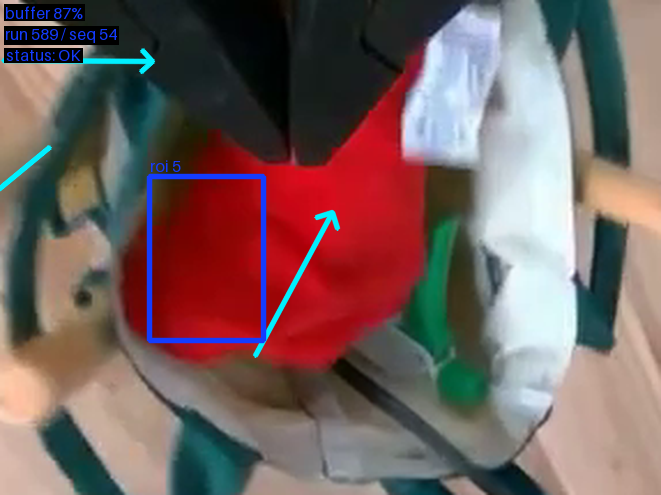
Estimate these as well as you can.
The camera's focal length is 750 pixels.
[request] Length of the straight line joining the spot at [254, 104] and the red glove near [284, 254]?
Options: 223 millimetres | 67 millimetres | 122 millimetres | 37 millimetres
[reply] 122 millimetres
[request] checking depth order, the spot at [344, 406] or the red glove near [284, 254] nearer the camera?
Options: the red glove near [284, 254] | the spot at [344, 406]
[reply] the red glove near [284, 254]
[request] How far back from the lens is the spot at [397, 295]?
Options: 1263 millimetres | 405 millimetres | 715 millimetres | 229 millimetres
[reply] 229 millimetres
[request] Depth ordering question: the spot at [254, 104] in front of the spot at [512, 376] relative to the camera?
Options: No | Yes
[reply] Yes
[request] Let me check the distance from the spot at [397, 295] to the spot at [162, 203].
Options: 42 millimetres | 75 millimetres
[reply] 75 millimetres
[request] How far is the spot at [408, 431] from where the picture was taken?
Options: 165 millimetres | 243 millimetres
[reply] 243 millimetres
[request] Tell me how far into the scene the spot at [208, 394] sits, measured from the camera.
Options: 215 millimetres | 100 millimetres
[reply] 215 millimetres
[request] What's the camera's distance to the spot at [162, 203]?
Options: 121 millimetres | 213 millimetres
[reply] 213 millimetres
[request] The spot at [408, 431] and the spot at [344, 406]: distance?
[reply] 23 millimetres.
